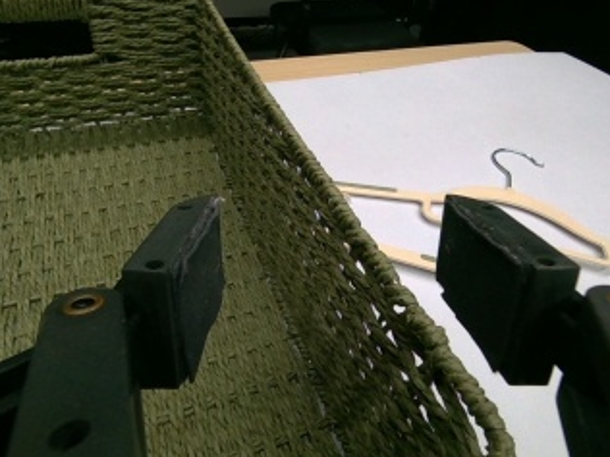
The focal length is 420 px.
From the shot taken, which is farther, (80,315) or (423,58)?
(423,58)

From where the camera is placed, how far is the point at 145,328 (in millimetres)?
76

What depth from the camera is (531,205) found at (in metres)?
0.381

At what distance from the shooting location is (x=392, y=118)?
1.522 feet

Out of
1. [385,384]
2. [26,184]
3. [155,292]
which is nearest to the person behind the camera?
[155,292]

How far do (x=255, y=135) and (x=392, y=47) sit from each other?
1119mm

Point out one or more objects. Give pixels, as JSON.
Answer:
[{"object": "hanger", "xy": [518, 199]}]

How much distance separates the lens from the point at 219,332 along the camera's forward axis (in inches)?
9.93

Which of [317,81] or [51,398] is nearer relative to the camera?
[51,398]

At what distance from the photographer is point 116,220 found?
1.011ft

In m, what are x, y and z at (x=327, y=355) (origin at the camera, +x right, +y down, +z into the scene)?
(0.011, 0.065, 0.215)

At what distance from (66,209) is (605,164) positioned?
20.59 inches

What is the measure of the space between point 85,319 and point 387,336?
11.0 centimetres

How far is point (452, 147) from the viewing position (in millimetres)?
436

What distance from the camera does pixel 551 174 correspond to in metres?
0.422

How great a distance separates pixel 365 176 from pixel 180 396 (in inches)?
9.68

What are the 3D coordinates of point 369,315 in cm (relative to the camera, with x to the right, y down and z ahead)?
(2.5, 3.4, 16.3)

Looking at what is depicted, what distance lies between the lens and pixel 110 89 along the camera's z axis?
0.372 metres
